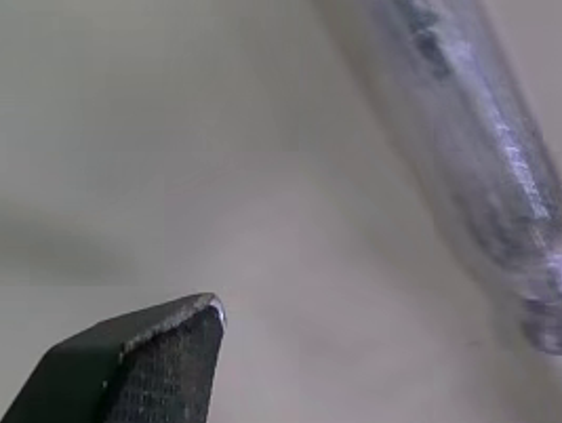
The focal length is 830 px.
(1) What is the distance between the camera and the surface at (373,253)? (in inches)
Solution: Around 4.2 in.
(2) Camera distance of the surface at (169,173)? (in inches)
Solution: Around 4.2 in.
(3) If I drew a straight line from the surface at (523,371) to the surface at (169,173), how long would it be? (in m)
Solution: Around 0.054 m.
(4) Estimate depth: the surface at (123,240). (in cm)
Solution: Around 11.0 cm.
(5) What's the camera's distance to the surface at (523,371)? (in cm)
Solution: Around 11.1 cm.
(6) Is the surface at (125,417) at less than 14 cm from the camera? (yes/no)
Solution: Yes.
